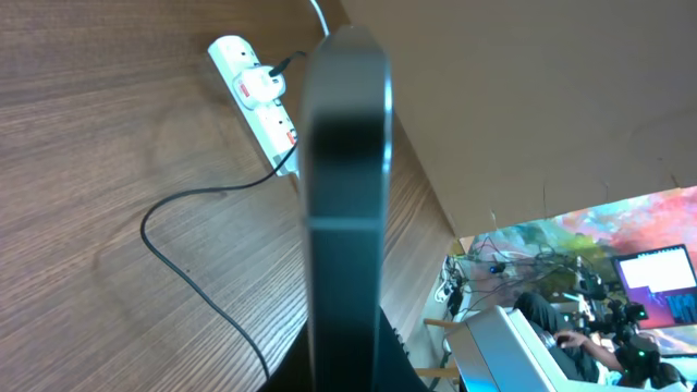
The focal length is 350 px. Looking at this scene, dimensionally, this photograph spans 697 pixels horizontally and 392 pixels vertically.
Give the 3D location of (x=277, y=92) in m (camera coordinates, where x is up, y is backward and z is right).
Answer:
(0.142, -0.481, -0.099)

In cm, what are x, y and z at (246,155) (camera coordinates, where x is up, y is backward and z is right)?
(5.6, -48.3, -14.1)

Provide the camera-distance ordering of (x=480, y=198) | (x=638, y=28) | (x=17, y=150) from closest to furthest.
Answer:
(x=17, y=150) < (x=638, y=28) < (x=480, y=198)

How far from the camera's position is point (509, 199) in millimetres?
788

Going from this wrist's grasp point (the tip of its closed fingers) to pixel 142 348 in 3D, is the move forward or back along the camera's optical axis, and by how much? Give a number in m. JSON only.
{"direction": "forward", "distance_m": 0.237}

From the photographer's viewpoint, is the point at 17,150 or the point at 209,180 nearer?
the point at 17,150

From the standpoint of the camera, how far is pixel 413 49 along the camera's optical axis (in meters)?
0.747

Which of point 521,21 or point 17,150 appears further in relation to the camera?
point 521,21

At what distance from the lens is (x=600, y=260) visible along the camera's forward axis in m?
1.969

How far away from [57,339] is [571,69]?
80.7 centimetres

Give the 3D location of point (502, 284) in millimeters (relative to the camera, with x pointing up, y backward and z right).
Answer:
(-590, -2342, 1021)

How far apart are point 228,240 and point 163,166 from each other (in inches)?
4.40

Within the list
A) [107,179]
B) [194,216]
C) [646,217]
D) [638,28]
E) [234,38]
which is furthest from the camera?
[646,217]

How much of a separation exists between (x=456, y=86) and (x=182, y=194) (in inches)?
22.85

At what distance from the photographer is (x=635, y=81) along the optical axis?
23.48 inches

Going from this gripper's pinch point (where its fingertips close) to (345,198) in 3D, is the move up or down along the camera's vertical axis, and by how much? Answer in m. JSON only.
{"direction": "up", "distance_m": 0.033}

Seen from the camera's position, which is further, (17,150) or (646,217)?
(646,217)

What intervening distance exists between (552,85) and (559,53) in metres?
0.056

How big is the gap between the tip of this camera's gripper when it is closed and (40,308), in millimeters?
323

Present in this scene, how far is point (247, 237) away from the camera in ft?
1.477

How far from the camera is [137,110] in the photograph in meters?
0.388

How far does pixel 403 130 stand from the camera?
0.834 meters

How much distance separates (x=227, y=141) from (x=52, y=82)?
18.3cm

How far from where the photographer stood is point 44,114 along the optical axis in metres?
0.323

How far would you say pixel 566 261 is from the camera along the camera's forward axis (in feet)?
6.804

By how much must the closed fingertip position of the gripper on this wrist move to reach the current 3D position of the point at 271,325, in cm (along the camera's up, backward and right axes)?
(-12.8, -34.8, -9.7)

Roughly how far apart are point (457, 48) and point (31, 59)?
0.661m
